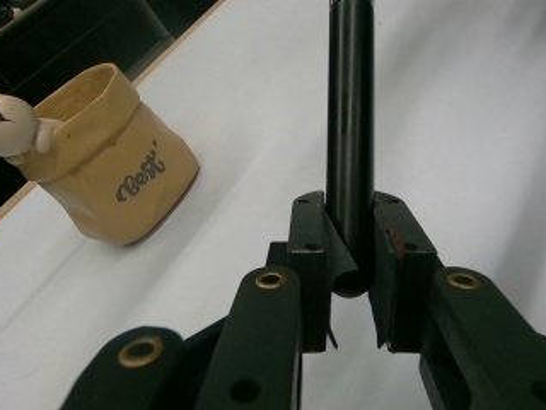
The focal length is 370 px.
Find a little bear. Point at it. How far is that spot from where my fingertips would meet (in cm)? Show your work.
Where the fingertips would meet: pixel (340, 230), depth ≈ 11.4 cm
Little bear: pixel (0, 125), depth ≈ 16.0 cm
Forward = object depth − fingertip depth = 16.0 − 11.4 = 4.6 cm
Right of the fingertips ≈ -14.4 cm
Down from the fingertips ≈ -4.2 cm
Straight-line distance = √(forward² + right² + down²) = √(4.6² + (-14.4)² + (-4.2)²) = 15.7 cm
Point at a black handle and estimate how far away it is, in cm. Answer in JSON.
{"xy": [352, 128], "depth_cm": 9.8}
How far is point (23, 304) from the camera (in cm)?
24.0
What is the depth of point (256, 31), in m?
0.363
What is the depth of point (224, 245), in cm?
19.5
